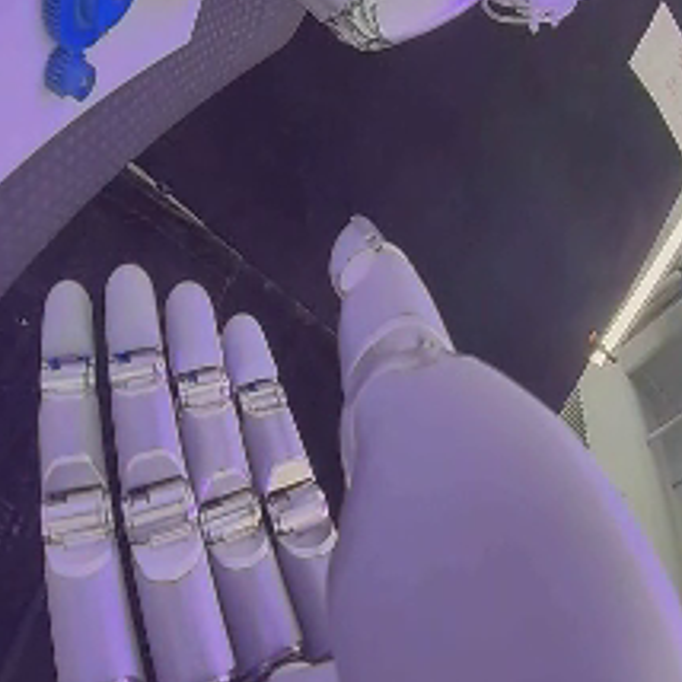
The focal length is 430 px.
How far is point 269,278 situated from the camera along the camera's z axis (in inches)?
37.77

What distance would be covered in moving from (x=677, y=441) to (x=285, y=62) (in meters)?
2.982

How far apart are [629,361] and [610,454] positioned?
115.6cm

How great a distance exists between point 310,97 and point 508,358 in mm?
693

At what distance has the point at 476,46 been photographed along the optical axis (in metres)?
0.839

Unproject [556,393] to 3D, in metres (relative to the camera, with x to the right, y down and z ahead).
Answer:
(0.594, 0.110, 1.087)

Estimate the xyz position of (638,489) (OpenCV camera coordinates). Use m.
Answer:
(1.662, 0.640, 1.964)

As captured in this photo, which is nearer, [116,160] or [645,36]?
[116,160]

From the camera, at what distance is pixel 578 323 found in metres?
1.030

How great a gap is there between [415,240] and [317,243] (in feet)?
0.727

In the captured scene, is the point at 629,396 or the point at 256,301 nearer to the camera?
the point at 256,301

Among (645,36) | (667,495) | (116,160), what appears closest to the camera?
(116,160)

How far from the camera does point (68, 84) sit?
0.181 metres

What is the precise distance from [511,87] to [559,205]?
0.256 metres

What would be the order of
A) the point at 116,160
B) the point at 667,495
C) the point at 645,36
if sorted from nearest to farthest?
1. the point at 116,160
2. the point at 645,36
3. the point at 667,495

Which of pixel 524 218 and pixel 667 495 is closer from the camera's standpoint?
pixel 524 218

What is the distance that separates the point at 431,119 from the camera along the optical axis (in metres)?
0.884

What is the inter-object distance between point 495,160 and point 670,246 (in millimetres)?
1625

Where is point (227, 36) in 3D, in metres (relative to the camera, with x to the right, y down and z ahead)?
(-0.122, -0.255, 0.407)

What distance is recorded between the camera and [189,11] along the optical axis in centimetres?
29.8

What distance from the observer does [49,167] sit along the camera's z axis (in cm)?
22.9

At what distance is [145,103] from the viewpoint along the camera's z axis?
12.51 inches

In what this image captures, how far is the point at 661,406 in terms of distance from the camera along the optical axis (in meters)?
2.436
